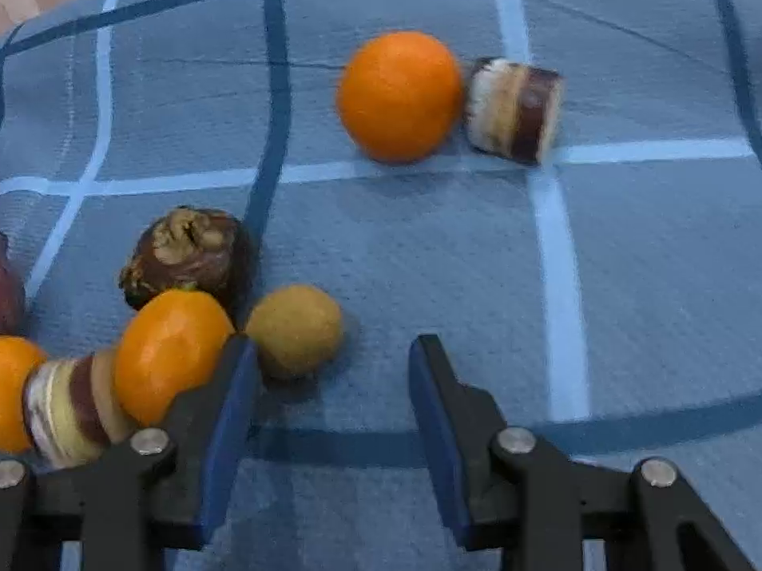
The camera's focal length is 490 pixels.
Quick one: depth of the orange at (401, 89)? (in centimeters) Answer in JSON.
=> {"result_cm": 15.9}
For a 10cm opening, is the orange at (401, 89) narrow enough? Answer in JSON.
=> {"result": true}
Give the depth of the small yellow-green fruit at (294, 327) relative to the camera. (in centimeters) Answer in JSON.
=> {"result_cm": 12.4}
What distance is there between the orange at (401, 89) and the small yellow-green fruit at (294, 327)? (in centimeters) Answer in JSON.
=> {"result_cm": 8.6}
